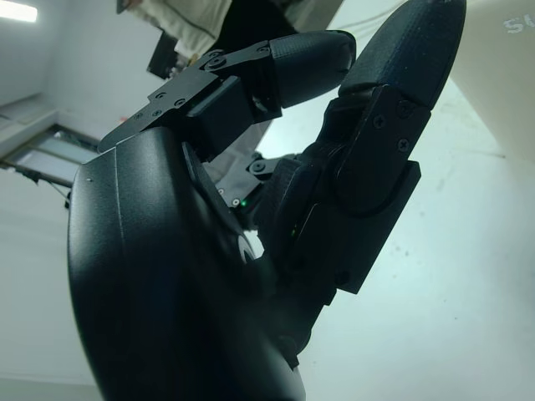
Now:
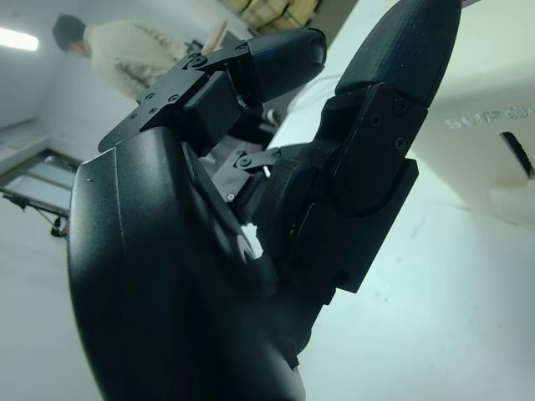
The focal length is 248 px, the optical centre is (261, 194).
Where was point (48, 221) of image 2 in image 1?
[61, 195]
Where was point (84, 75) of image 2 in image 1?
[86, 46]
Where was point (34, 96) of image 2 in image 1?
[38, 70]
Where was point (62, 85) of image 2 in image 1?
[65, 57]
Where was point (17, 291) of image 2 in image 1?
[36, 262]
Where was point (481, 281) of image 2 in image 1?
[516, 230]
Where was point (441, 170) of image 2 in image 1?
[486, 100]
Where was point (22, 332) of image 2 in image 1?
[44, 299]
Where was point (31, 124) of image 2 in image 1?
[37, 99]
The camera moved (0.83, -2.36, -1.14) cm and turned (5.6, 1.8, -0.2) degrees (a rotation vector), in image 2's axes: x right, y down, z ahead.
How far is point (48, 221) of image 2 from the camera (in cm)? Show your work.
In image 1: (61, 195)
Lens distortion: small
With the camera's turn undone = (61, 195) rotated by (-5.6, -1.8, 0.2) degrees = (47, 219)
Parallax in y = 219 − 221 = -2 px, too small to triangulate
Estimated depth ≈ 219.0 cm
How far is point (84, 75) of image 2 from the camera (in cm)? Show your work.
In image 1: (86, 46)
Lens distortion: small
With the camera's turn undone = (86, 46) rotated by (-5.6, -1.8, 0.2) degrees = (84, 74)
Parallax in y = 74 − 75 = -1 px, too small to triangulate
Estimated depth ≈ 309.4 cm
